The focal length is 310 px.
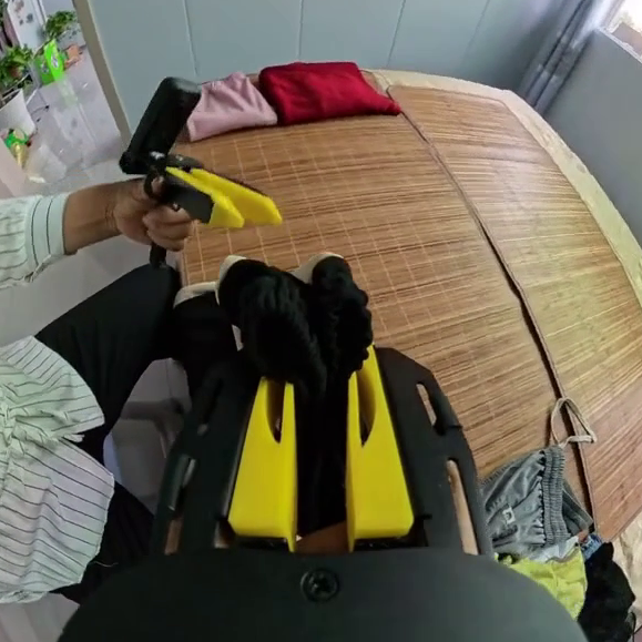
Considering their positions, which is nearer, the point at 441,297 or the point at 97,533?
the point at 97,533

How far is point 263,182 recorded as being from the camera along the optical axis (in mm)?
854

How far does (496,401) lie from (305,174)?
0.834 m

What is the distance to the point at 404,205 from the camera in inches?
34.61

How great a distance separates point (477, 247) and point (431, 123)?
0.618 metres

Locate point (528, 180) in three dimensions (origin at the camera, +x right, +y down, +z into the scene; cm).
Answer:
(84.3, -59.8, 103.7)

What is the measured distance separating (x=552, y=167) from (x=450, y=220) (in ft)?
2.765

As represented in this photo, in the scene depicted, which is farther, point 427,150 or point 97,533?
point 427,150

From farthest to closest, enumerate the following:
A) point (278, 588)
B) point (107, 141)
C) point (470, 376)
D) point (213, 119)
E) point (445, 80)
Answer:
point (107, 141) > point (445, 80) > point (213, 119) > point (470, 376) > point (278, 588)

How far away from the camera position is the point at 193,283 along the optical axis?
718 mm

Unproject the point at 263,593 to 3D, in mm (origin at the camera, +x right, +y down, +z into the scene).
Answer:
(-10, 47, 40)

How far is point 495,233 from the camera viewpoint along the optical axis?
88.6 cm

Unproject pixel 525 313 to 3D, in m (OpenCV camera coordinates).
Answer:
(0.598, -0.034, 0.792)

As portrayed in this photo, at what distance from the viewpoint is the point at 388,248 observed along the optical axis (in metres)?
0.815

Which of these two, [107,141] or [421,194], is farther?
[107,141]

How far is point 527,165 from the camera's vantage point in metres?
1.077

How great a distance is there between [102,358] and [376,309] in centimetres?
62.4

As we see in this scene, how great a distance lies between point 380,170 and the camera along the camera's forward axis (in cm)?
92.6

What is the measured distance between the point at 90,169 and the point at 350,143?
1.853m

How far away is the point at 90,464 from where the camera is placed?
44.2 cm

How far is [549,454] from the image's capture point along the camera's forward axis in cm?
58.6

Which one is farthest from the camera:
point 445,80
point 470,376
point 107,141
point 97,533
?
point 107,141

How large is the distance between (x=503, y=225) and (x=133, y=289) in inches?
43.69
